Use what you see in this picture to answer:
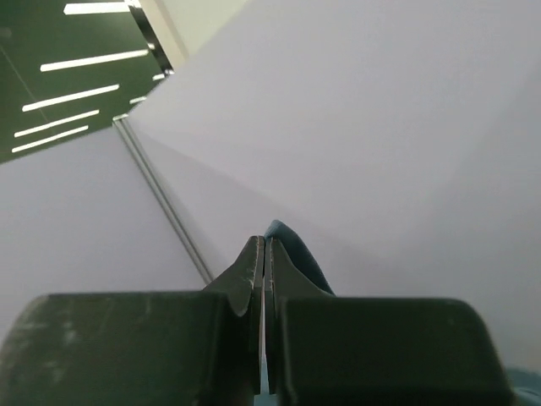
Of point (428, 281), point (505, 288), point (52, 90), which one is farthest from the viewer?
point (52, 90)

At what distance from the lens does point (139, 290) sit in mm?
942

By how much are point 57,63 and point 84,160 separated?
224.6 centimetres

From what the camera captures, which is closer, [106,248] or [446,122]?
[446,122]

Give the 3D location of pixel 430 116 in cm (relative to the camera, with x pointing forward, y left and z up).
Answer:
(47.3, -22.9, 12.4)

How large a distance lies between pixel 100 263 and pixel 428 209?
813mm

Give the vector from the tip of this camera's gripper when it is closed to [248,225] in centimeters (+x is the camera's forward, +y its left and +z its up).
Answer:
(69.8, 5.8, -4.0)

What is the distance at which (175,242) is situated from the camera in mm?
1047

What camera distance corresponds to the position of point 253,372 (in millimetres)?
71

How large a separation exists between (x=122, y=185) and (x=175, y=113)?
0.992 ft

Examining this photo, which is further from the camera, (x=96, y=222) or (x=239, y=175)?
(x=96, y=222)

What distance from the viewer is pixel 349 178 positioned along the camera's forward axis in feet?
1.977

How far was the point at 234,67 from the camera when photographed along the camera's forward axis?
64.8 cm

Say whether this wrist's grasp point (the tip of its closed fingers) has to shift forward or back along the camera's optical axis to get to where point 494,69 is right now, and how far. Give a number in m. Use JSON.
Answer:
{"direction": "forward", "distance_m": 0.257}

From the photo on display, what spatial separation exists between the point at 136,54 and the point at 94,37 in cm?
33.1

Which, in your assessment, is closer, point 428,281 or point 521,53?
point 521,53

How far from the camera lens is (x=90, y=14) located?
8.425ft

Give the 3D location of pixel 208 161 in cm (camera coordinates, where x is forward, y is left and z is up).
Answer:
(82.6, 15.8, 10.3)

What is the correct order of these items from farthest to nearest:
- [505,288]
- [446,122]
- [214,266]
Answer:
1. [214,266]
2. [505,288]
3. [446,122]

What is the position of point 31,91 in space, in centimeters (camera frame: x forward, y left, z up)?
(253.6, 186.0, 85.8)

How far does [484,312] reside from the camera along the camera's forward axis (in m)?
0.562

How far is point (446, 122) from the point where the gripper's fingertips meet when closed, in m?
0.423

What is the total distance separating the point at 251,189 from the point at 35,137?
261.9 centimetres

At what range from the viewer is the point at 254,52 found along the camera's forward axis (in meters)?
0.607

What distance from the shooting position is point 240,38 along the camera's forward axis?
611 millimetres

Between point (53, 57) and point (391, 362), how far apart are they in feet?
10.621

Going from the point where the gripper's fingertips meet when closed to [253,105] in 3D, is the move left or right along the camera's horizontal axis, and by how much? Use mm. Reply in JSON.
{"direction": "left", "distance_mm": 34}
